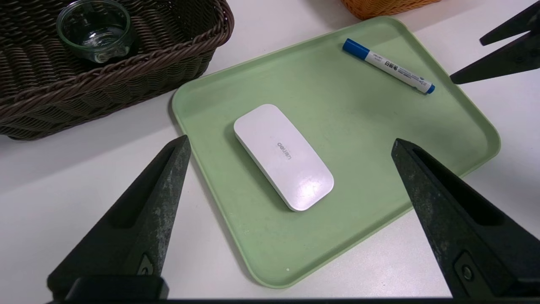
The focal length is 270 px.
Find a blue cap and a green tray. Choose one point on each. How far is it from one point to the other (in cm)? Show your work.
Blue cap: pixel (353, 47), depth ≈ 39.6 cm
Green tray: pixel (353, 109), depth ≈ 37.0 cm
Difference across the image ≈ 9.4 cm
Depth difference = 39.6 − 37.0 = 2.6 cm
Straight-line distance = √(difference across the image² + depth difference²) = √(9.4² + 2.6²) = 9.8 cm
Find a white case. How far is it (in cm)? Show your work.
Location: (291, 165)
Edges: (251, 111), (317, 200)
Span in the image = √((317 − 251)² + (200 − 111)²) = 111 px
True span ≈ 12.8 cm
Depth = focal length × true span ÷ span in the image = 270 × 12.8 ÷ 111 = 31.1 cm
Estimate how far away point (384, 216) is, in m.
0.318
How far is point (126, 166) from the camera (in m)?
0.311
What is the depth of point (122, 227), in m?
0.074
